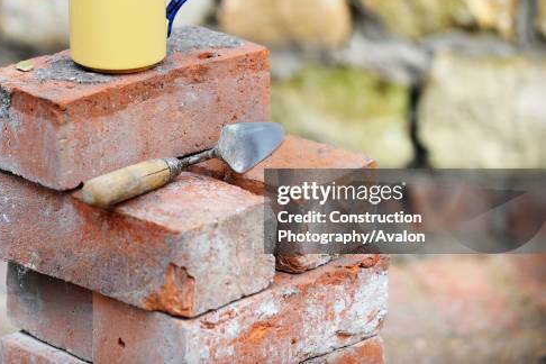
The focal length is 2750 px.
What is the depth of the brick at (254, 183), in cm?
231.8
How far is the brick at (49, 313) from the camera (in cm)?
235.9
